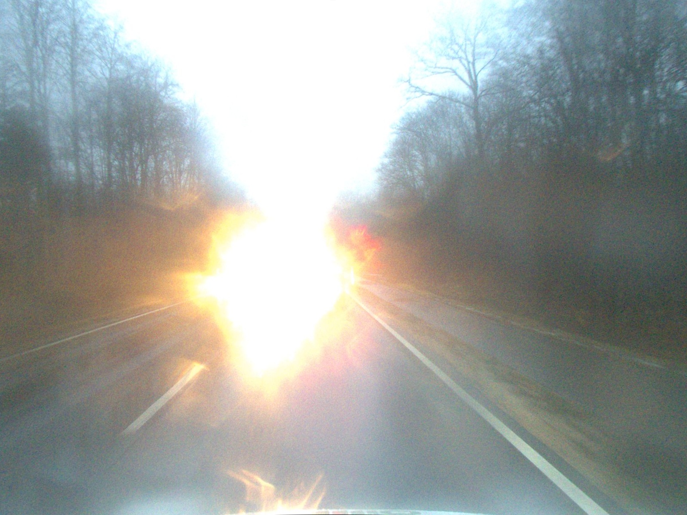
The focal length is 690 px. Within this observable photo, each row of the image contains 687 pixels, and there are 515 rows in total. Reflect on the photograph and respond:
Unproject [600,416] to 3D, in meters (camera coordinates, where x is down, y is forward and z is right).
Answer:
(1.61, 7.47, 2.74)

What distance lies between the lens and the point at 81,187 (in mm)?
41002

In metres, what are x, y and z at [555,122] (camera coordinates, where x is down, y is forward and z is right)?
(-4.92, 26.55, 8.09)

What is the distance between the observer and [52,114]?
40.1 m

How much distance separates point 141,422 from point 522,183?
88.1ft

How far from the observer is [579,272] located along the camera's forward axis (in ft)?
87.0

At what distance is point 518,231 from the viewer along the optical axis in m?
32.2

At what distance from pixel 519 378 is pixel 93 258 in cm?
3587

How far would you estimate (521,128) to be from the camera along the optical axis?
26285 mm

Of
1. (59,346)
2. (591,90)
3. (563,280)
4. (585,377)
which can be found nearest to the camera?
(585,377)

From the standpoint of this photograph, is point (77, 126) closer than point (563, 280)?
No

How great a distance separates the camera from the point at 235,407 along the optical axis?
6977 millimetres

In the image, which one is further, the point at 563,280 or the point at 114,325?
the point at 563,280

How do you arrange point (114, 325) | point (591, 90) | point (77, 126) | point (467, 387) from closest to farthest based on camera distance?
point (467, 387) < point (114, 325) < point (591, 90) < point (77, 126)

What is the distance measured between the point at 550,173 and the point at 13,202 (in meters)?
19.3

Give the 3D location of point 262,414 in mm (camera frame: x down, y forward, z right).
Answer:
(1483, 6876, -800)

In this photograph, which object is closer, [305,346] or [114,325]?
[114,325]

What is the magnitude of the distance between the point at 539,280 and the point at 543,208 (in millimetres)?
3022

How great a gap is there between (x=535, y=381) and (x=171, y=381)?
4820mm

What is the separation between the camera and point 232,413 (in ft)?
22.5

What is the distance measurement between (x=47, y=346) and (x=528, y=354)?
890 cm

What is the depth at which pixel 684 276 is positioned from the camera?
16.7 m

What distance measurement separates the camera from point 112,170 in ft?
152
